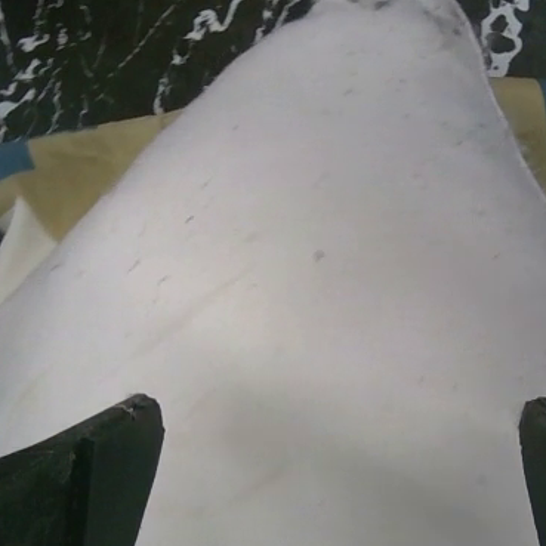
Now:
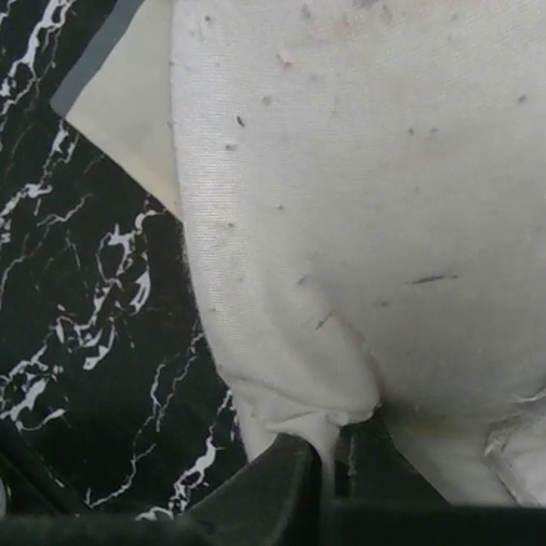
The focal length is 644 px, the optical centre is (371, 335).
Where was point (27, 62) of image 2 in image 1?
out of view
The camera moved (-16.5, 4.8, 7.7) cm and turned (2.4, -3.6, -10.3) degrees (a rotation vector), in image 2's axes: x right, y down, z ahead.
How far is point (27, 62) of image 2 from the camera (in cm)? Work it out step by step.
Match in image 1: out of view, so can't triangulate
Depth ≈ 44.9 cm
